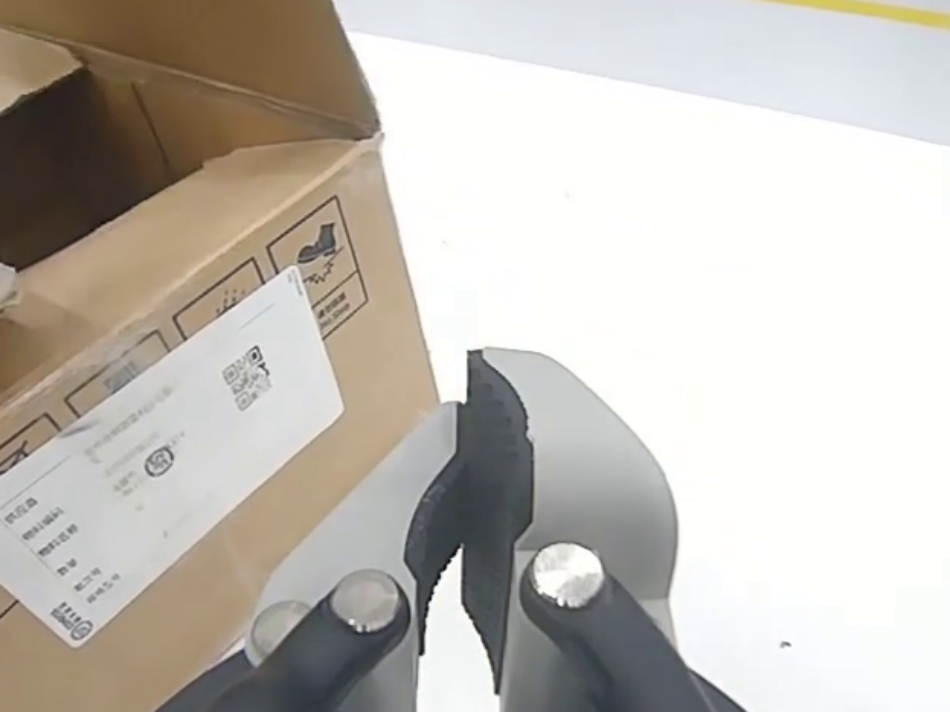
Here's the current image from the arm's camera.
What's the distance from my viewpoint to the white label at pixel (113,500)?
231 millimetres or so.
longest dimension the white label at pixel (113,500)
I'd say 126 millimetres.
